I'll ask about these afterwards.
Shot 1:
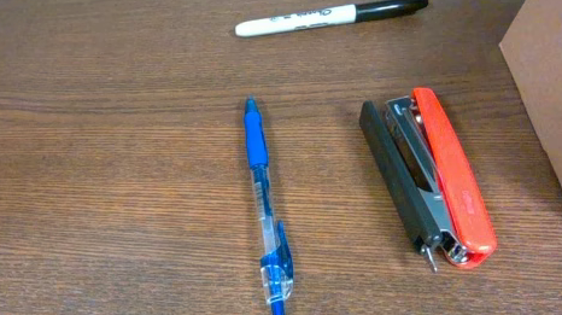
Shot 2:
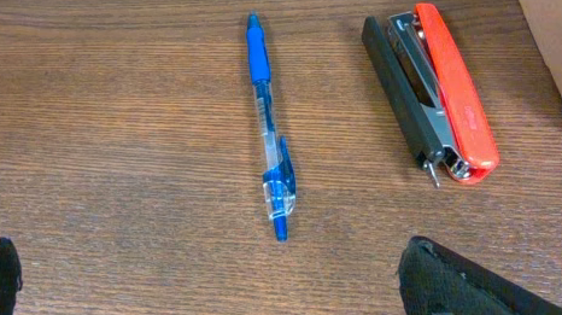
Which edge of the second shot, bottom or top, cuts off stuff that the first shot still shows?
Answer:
Top
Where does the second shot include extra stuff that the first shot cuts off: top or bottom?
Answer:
Bottom
